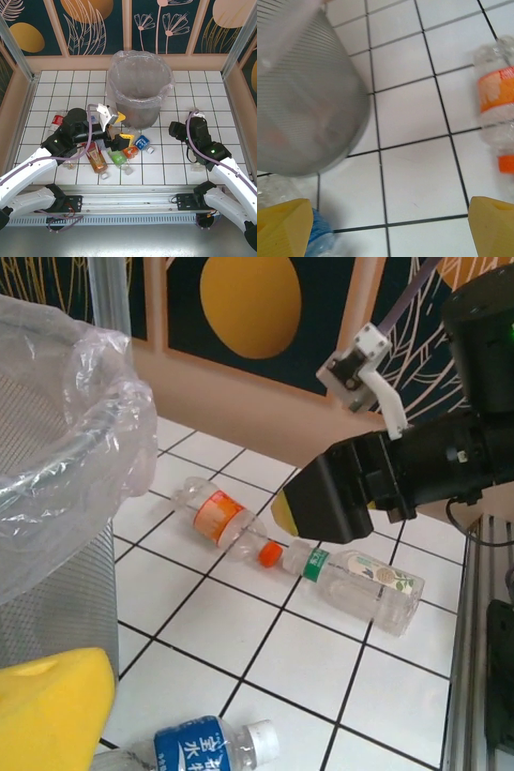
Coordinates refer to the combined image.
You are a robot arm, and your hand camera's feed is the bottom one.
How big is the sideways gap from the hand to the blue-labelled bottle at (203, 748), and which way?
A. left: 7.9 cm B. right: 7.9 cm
A.
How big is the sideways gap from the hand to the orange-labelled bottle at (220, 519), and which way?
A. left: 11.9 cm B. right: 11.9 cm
A.
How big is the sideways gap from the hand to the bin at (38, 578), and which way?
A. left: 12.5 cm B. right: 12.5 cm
A.
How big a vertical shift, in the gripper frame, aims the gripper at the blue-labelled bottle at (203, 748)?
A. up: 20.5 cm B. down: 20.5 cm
B.
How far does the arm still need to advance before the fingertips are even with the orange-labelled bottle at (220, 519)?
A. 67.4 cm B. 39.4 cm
B.
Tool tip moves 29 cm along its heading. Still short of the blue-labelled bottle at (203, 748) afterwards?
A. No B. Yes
A.
